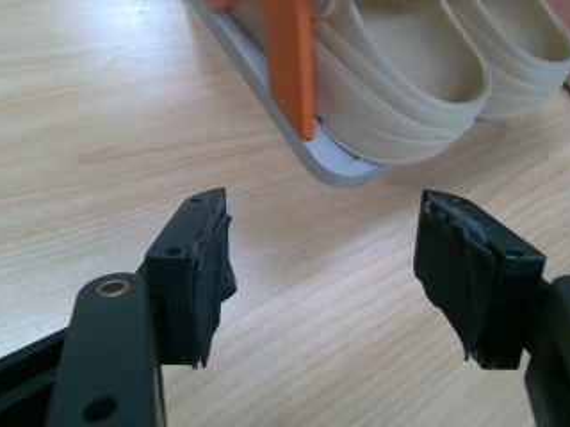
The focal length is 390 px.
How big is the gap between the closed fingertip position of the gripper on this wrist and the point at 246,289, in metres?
0.08

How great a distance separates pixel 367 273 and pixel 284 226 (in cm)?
5.0

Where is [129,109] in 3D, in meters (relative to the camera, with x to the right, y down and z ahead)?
(-0.083, -0.056, 0.207)

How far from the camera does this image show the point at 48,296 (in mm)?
154

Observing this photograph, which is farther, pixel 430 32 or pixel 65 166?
pixel 430 32

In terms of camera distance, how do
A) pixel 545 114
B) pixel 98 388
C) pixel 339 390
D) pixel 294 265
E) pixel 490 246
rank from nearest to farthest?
pixel 98 388 → pixel 490 246 → pixel 339 390 → pixel 294 265 → pixel 545 114

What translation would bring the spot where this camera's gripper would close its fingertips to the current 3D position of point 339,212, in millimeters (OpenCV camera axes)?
(20, -2, 103)

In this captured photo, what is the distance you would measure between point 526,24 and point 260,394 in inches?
11.63

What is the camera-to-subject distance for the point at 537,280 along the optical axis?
71mm

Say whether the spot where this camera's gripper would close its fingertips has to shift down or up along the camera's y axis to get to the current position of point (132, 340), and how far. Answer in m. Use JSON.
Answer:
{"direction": "down", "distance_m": 0.017}

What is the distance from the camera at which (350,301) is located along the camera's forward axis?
0.628 feet

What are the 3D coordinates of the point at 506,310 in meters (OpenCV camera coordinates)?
(0.042, 0.019, 0.073)

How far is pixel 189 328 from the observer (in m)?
0.07

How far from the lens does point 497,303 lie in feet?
0.24

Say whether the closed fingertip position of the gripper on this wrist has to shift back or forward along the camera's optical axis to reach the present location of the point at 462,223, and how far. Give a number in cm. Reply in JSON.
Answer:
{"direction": "back", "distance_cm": 2.6}

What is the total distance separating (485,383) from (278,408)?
0.11m

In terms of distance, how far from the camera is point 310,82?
0.657ft

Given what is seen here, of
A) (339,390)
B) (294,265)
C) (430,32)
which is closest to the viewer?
(339,390)

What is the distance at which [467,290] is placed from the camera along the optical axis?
0.265ft

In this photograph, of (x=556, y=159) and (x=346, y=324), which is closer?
(x=346, y=324)

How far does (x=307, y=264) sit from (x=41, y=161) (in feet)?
0.44

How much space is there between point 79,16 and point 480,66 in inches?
9.10

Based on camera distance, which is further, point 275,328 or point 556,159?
point 556,159

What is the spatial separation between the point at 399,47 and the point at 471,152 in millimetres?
93

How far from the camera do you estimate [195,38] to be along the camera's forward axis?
0.25 m

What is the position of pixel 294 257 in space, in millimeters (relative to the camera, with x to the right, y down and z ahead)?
(5, 22, 194)

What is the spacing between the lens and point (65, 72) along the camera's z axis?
0.21 meters
